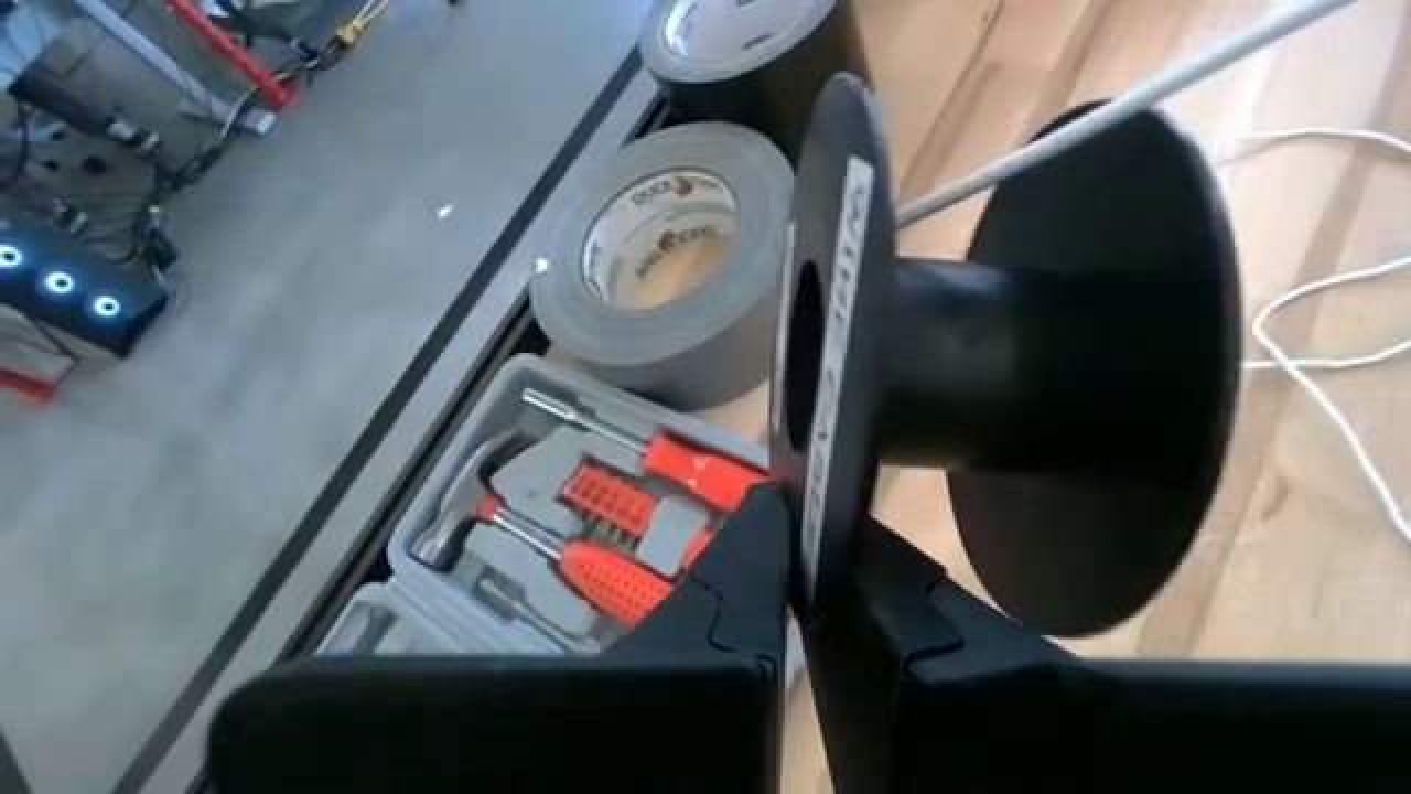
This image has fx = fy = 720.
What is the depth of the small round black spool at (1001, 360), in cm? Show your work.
Actual size ≈ 5.8 cm
Edges: (782, 335), (1236, 387)
Size in pixels = √((1236 - 782)² + (387 - 335)²) = 457 px
Distance = focal length × actual size / size in pixels = 720 × 5.8 / 457 = 9.1 cm
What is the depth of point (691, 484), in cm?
30.6
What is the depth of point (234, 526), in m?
1.672
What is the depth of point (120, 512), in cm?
184.5
